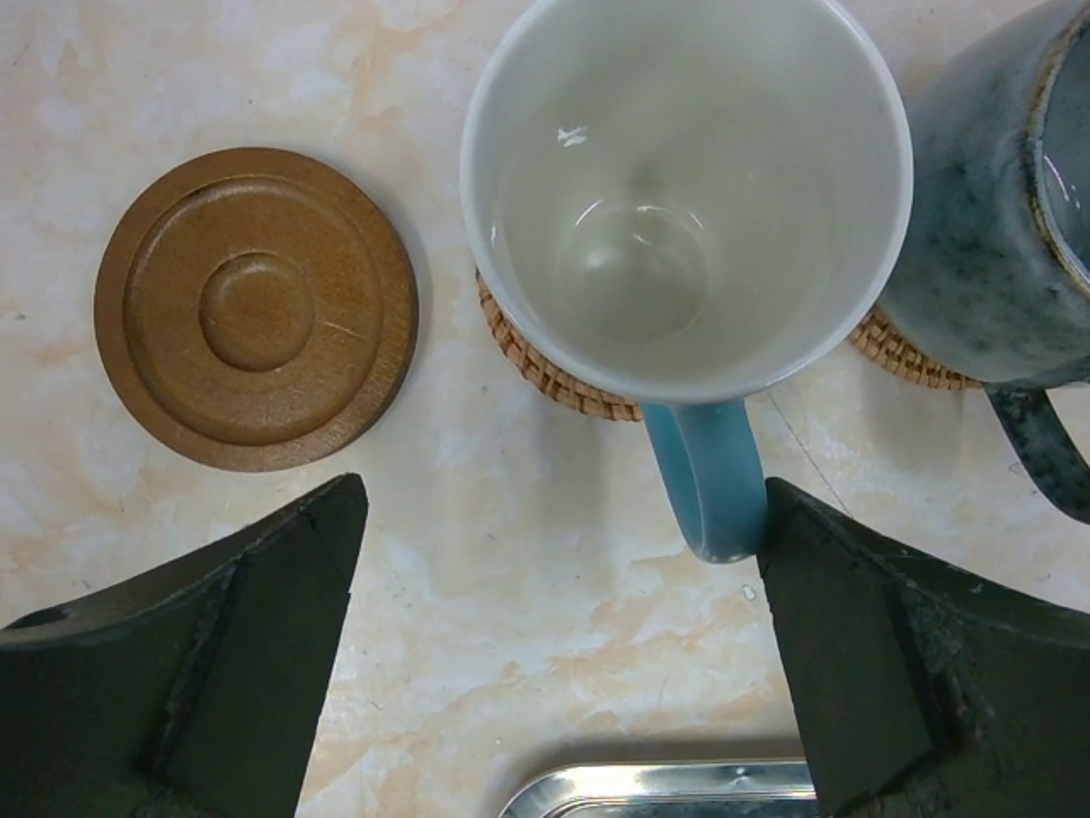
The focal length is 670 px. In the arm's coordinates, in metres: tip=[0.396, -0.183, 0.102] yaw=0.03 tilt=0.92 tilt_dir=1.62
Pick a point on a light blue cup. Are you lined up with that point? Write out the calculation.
Light blue cup: pixel (619, 132)
Spot straight below the gripper: (569, 477)
Offset right in the picture ~ 0.015 m
Offset up in the picture ~ 0.089 m
Picture right, in the arm's axes = (cos(yaw), sin(yaw)) = (cos(0.03), sin(0.03)) = (1.000, 0.030)
Picture up, in the arm's axes = (-sin(yaw), cos(yaw)) = (-0.030, 1.000)
Move = offset right * picture right + offset up * picture up = 0.015 * (1.000, 0.030) + 0.089 * (-0.030, 1.000) = (0.012, 0.089) m
Target = tip + move = (0.396, -0.183) + (0.012, 0.089) = (0.408, -0.094) m
Distance to move = sqrt(0.012**2 + 0.089**2) = 0.090 m
Lined up (within 0.02 m)? 0.090 >= 0.02, so no
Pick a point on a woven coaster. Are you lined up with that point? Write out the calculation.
Woven coaster: pixel (554, 384)
Spot straight below the gripper: (569, 477)
Offset right in the picture ~ -0.005 m
Offset up in the picture ~ 0.031 m
Picture right, in the arm's axes = (cos(yaw), sin(yaw)) = (cos(0.03), sin(0.03)) = (1.000, 0.030)
Picture up, in the arm's axes = (-sin(yaw), cos(yaw)) = (-0.030, 1.000)
Move = offset right * picture right + offset up * picture up = -0.005 * (1.000, 0.030) + 0.031 * (-0.030, 1.000) = (-0.006, 0.031) m
Target = tip + move = (0.396, -0.183) + (-0.006, 0.031) = (0.390, -0.152) m
Distance to move = sqrt((-0.006)**2 + 0.031**2) = 0.032 m
Lined up (within 0.02 m)? 0.032 >= 0.02, so no
